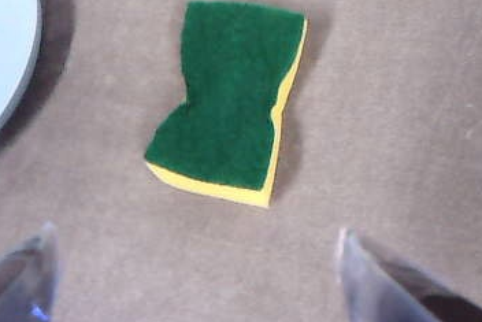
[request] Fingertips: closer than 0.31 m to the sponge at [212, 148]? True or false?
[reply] true
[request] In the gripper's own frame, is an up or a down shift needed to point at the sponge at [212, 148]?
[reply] down
